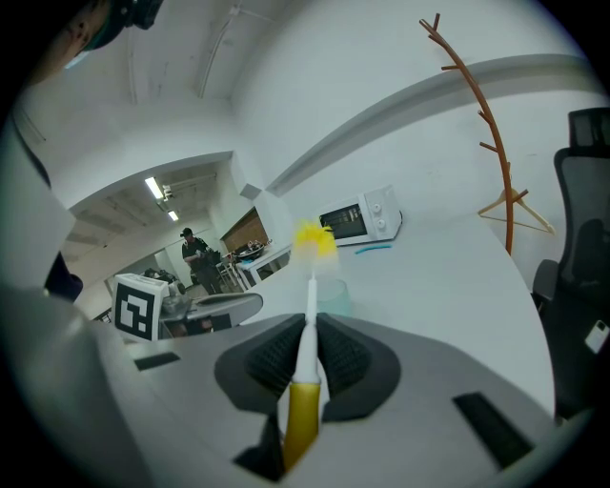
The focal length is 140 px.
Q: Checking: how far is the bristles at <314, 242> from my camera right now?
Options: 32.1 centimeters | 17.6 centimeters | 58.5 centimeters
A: 17.6 centimeters
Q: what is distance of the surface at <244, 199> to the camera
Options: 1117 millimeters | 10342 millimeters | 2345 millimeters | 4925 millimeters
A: 2345 millimeters
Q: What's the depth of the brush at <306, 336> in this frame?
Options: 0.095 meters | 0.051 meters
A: 0.095 meters
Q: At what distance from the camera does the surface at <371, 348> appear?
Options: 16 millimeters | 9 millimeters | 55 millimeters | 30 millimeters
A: 55 millimeters
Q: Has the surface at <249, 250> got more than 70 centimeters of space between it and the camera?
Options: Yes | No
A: Yes
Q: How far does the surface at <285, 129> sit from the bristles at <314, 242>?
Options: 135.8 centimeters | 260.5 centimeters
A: 135.8 centimeters
